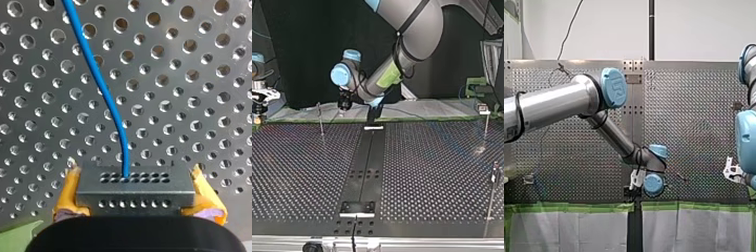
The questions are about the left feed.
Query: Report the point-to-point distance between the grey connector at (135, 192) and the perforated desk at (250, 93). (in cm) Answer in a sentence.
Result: Taking depth into account, the grey connector at (135, 192) and the perforated desk at (250, 93) are 15.1 cm apart.
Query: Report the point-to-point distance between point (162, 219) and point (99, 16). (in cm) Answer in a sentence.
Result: Taking depth into account, point (162, 219) and point (99, 16) are 14.8 cm apart.
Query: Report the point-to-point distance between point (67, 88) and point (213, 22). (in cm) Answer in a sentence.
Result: Taking depth into account, point (67, 88) and point (213, 22) are 10.4 cm apart.
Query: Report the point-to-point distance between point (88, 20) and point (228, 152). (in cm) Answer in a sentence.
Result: Taking depth into account, point (88, 20) and point (228, 152) are 14.3 cm apart.
